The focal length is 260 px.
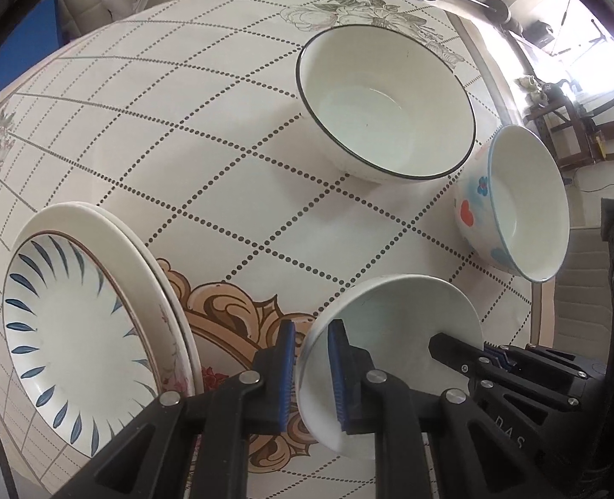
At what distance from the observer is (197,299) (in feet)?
0.53

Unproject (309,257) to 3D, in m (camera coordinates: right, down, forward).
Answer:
(0.002, 0.005, 0.170)

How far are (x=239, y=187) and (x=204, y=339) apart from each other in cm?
10.5

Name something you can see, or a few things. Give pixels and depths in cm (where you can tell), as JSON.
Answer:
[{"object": "round table", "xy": [179, 131], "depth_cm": 16.1}, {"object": "bigger black-rimmed white bowl", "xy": [387, 106], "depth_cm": 18.1}, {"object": "grey chair", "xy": [583, 284]}]

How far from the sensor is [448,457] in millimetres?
45

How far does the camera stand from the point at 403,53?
0.433 feet

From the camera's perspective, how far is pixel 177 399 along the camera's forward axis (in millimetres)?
64

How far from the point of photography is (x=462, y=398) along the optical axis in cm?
6.1

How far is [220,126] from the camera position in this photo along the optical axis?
6.49 inches

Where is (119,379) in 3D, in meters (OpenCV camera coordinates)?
(-0.130, 0.088, 0.129)

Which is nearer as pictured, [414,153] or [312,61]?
[312,61]

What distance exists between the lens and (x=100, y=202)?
15.2 cm

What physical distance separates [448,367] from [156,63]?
13.02 inches

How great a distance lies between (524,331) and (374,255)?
7.92 inches

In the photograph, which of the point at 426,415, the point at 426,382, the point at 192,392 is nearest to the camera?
the point at 426,415

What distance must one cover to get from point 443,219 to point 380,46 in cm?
13.7

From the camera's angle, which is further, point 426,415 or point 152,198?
point 152,198

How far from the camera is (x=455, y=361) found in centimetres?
12.5
